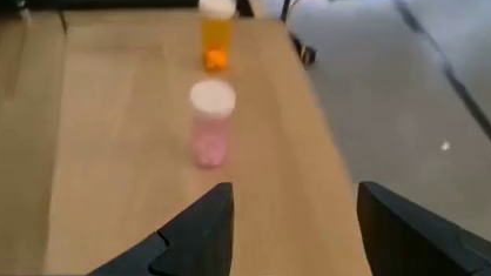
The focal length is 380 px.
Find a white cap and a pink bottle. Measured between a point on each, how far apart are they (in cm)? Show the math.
White cap: pixel (217, 2), depth ≈ 27.8 cm
Pink bottle: pixel (213, 94), depth ≈ 22.2 cm
Offset in the image plane ≈ 7.3 cm
Depth offset = 27.8 - 22.2 = 5.6 cm
Distance = √(offset in the image plane² + depth offset²) = √(7.3² + 5.6²) = 9.2 cm
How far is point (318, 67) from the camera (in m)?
1.871
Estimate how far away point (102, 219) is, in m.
0.228
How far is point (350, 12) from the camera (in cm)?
220.9
